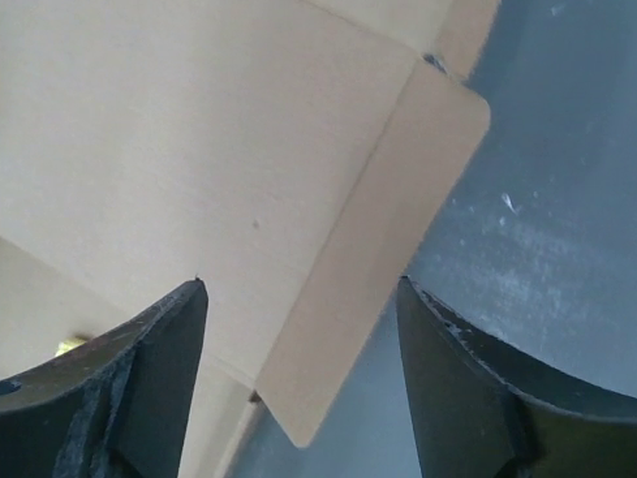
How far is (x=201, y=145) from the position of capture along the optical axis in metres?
0.246

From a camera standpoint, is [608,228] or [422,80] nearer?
[422,80]

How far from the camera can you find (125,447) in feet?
0.284

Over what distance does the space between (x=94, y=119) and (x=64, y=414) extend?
0.226m

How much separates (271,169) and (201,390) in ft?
0.553

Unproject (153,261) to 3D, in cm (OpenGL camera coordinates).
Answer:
(-8.5, -1.1, -26.2)

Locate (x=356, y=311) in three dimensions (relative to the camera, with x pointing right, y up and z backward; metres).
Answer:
(0.016, -0.030, -0.216)

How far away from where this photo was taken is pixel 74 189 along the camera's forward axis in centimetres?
26.8

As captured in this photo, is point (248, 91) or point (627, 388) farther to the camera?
point (627, 388)

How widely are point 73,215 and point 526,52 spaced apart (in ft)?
0.852

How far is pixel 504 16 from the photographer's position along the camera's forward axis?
0.273 metres

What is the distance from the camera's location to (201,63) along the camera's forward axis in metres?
0.239

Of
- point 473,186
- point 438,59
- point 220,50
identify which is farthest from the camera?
point 473,186

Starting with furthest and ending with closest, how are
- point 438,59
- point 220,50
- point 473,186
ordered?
point 473,186 → point 220,50 → point 438,59

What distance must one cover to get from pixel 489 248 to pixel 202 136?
16.8 centimetres

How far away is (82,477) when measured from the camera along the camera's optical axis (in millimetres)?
70

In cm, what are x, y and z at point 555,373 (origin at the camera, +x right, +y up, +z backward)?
(4.0, -2.2, -8.6)

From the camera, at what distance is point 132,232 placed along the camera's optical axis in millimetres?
263

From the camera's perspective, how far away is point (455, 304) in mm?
296

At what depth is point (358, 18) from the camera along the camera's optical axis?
0.220 meters

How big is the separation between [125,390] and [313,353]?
0.147 meters

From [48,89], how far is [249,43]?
0.113 metres

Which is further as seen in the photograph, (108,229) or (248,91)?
(108,229)
